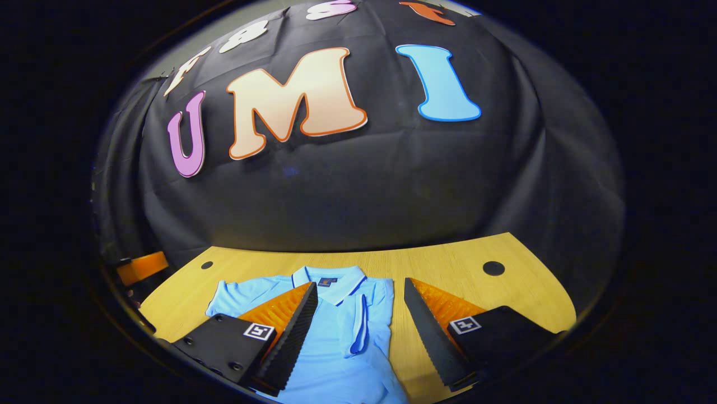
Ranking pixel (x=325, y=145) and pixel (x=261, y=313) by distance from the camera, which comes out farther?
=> pixel (x=325, y=145)
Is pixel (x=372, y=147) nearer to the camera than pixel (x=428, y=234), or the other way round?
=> pixel (x=372, y=147)
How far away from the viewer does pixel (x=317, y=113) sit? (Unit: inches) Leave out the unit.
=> 13.3
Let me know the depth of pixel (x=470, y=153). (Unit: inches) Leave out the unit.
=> 13.9
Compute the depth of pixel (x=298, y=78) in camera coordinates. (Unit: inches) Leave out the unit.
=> 12.0
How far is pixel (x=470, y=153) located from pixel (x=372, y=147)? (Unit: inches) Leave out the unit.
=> 9.5
